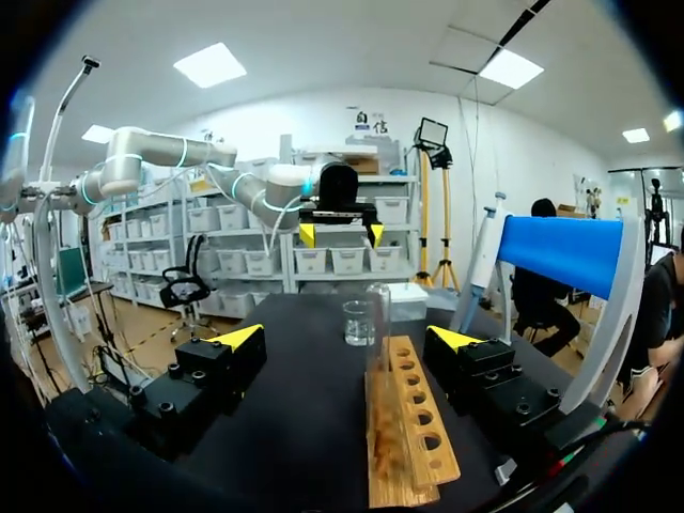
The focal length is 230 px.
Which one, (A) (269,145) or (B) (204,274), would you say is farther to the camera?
(A) (269,145)

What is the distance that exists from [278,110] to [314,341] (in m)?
2.684

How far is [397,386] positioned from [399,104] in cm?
278.9

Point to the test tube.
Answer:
(376, 342)

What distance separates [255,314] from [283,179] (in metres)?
0.387

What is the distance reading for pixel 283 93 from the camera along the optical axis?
221.8 cm

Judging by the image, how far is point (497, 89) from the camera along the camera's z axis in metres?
1.760

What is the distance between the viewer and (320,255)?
75.73 inches

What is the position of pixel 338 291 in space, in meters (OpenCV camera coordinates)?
(-0.078, 0.403, 2.165)

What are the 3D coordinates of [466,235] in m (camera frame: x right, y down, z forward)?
(1.385, -0.161, 2.340)

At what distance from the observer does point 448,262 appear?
77.14 inches

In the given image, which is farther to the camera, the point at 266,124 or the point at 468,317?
the point at 266,124

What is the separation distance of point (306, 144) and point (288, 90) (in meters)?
0.818

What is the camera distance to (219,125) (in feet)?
7.458

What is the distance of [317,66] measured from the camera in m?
1.766

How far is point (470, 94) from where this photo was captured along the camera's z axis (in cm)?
203.4

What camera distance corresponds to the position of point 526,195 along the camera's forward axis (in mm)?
2286

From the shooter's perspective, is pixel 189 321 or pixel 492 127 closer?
pixel 189 321
